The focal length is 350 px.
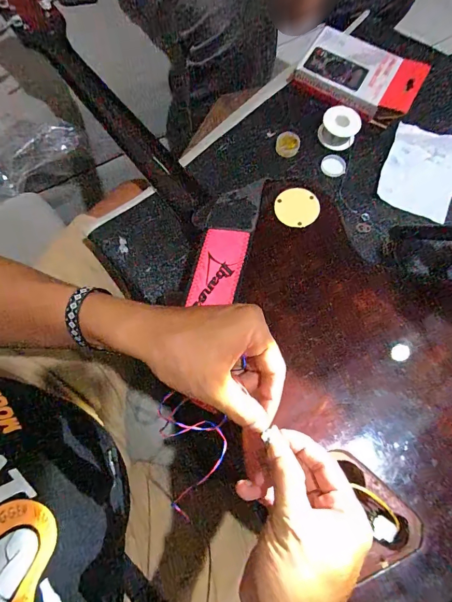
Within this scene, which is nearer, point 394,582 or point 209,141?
point 394,582

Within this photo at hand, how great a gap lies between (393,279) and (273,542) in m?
0.332

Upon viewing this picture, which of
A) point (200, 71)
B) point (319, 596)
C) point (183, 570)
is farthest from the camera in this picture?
point (200, 71)

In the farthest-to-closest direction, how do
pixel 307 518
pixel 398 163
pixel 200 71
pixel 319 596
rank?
1. pixel 200 71
2. pixel 398 163
3. pixel 307 518
4. pixel 319 596

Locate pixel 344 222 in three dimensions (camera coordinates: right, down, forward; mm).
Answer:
(161, -107, 477)

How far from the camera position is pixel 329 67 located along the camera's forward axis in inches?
20.71

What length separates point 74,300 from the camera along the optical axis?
0.866ft

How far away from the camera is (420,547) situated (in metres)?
0.302

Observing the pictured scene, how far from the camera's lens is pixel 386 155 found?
0.506 meters

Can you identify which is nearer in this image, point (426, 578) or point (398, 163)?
point (426, 578)

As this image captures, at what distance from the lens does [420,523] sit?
1.017ft

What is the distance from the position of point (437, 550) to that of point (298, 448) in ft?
0.526

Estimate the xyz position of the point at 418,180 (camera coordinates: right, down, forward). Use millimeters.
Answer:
(273, -171, 497)

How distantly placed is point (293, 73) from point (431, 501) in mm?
573

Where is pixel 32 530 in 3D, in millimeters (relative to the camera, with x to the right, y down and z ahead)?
(-123, 146, 223)

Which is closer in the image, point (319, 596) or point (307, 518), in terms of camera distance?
point (319, 596)

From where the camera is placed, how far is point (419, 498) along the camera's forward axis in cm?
31.9

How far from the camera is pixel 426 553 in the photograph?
30.1 centimetres

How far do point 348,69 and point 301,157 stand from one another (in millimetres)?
152

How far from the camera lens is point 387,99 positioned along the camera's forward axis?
0.507 m

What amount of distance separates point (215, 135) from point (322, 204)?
18.5cm

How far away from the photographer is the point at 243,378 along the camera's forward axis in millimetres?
290

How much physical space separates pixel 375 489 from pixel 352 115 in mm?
466
